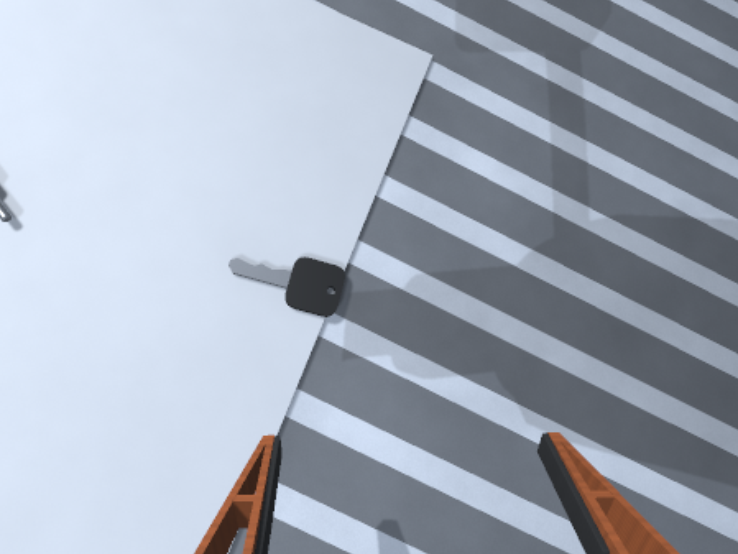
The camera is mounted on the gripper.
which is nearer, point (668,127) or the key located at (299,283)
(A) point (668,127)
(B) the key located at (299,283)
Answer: B
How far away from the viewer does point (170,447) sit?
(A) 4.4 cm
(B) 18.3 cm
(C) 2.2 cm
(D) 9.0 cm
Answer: B
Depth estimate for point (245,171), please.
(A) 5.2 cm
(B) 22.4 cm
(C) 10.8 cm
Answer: B
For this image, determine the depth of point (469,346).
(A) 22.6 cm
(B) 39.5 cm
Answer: A
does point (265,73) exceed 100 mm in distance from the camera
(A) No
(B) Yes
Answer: B
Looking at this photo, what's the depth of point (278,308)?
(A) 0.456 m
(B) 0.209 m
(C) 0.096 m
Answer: B
